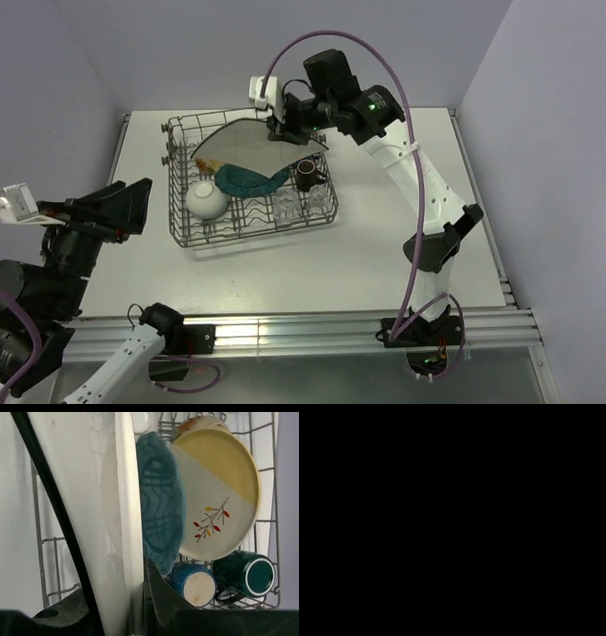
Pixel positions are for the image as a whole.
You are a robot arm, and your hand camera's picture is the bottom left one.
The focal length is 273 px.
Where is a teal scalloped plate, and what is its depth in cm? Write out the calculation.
Pixel: (160, 509)
Endpoints: (157, 433), (168, 573)
Apparent size = √((168 - 157)² + (573 - 433)²) = 140 px
Actual size ≈ 18.3 cm
Depth = focal length · actual size / apparent size = 273 · 18.3 / 140 = 35.7 cm
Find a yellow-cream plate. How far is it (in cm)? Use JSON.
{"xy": [219, 492], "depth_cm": 41.1}
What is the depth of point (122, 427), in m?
0.10
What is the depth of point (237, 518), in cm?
39.2
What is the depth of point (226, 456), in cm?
39.8
